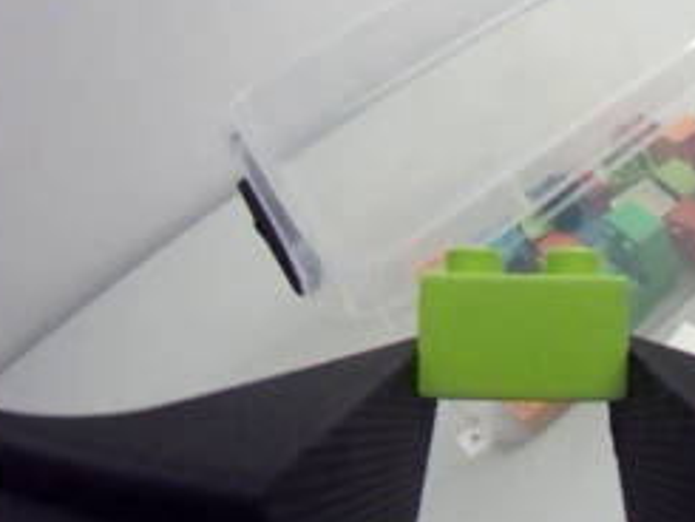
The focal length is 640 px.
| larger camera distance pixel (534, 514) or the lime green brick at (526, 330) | Pixel (534, 514) |
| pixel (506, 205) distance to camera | 8 in |
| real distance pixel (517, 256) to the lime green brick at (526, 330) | 6 in |
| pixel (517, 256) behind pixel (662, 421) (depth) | 6 in |
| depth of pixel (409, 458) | 4 in |
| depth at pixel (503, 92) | 15 in |
